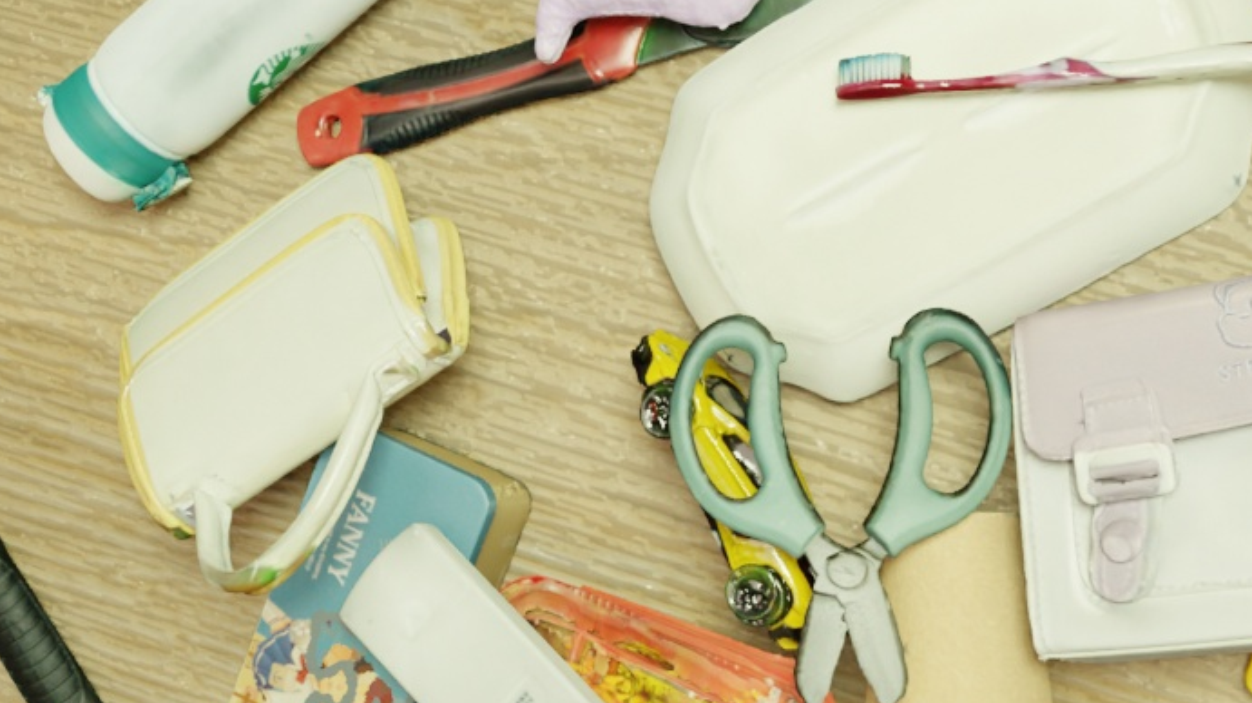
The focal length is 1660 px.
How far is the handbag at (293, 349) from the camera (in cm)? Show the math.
Edge pixels: (151, 516), (446, 221)
Actual span ≈ 17.9 cm
Apparent span = sqrt((446 - 151)^2 + (516 - 221)^2) = 417 px
Distance = focal length * actual span / apparent span = 1660 * 17.9 / 417 = 71.3 cm
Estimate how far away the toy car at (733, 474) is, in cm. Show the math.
Edge pixels: (682, 339), (781, 650)
Actual span ≈ 13.8 cm
Apparent span = sqrt((781 - 682)^2 + (650 - 339)^2) = 326 px
Distance = focal length * actual span / apparent span = 1660 * 13.8 / 326 = 70.3 cm
